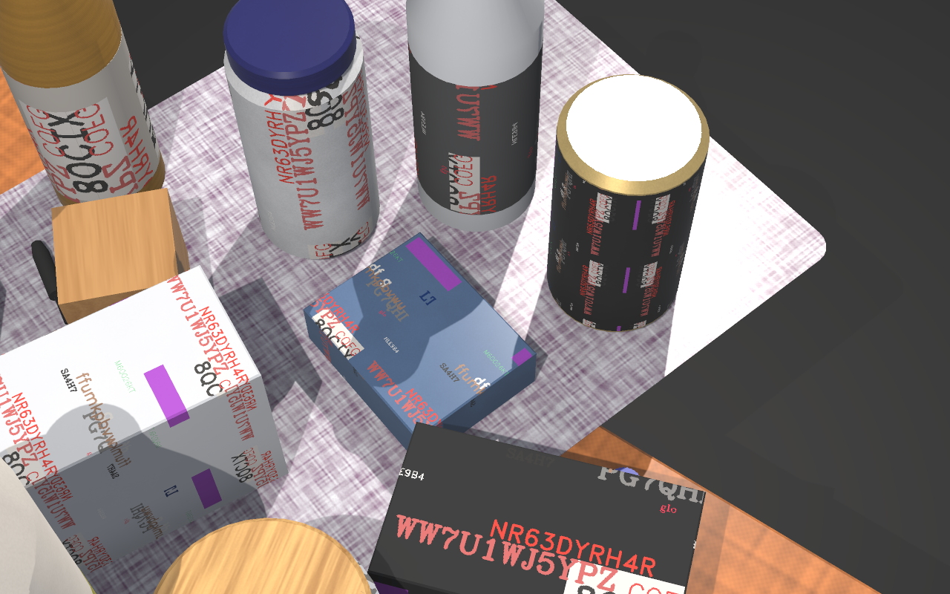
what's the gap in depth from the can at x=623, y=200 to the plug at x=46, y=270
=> The plug at x=46, y=270 sits 0.108 meters further back.
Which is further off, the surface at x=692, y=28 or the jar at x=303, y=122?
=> Looks like the surface at x=692, y=28.
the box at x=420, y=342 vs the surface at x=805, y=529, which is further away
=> I'd go with the surface at x=805, y=529.
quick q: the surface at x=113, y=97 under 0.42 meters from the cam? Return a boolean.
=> false
